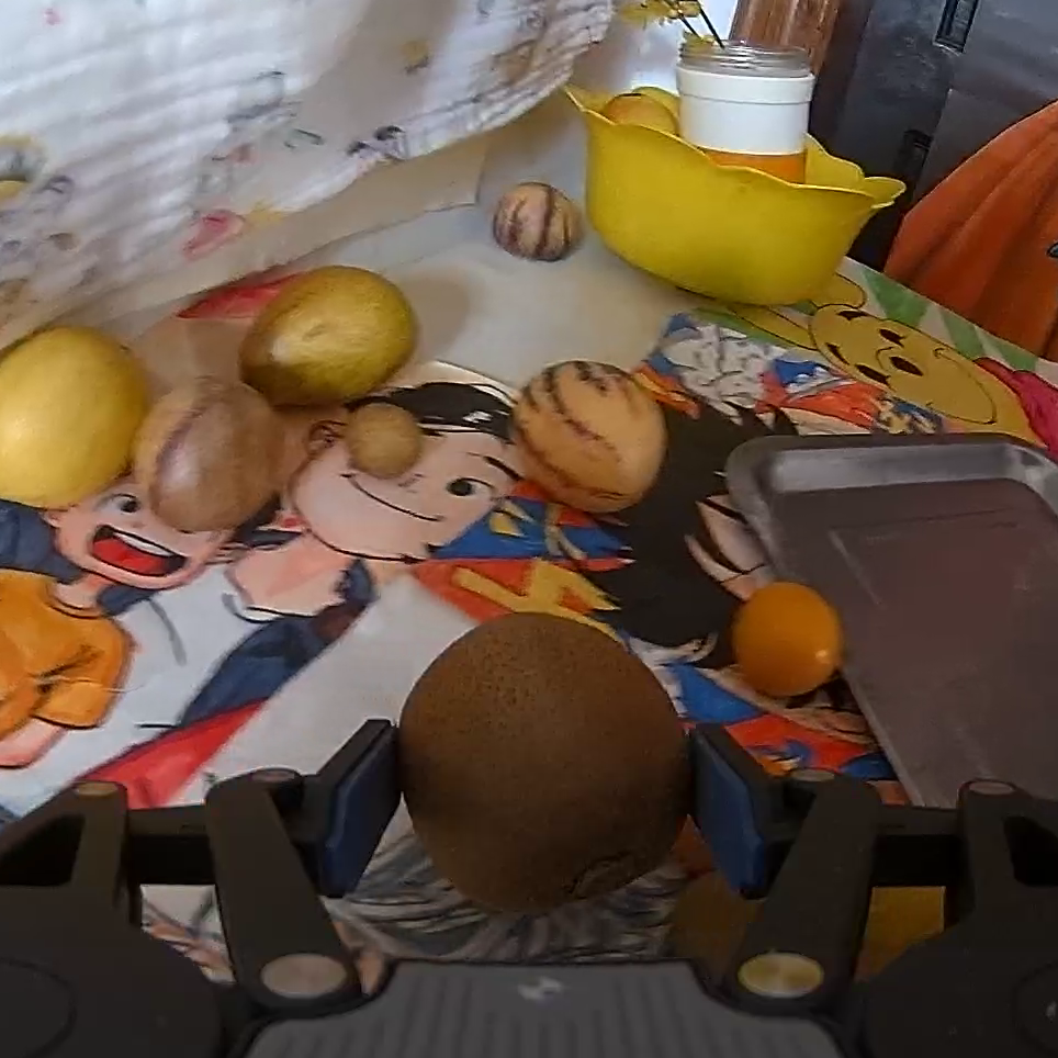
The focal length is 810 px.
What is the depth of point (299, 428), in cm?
29.4
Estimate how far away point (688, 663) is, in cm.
24.2
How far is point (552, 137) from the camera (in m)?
0.49
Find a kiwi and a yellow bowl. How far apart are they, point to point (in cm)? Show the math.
Kiwi: at (544, 753), depth ≈ 12.6 cm
Yellow bowl: at (733, 234), depth ≈ 42.3 cm
Difference across the image ≈ 23.1 cm
Depth difference = 42.3 - 12.6 = 29.7 cm
Straight-line distance = √(difference across the image² + depth difference²) = √(23.1² + 29.7²) = 37.6 cm
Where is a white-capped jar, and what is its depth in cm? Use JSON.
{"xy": [745, 94], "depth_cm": 39.7}
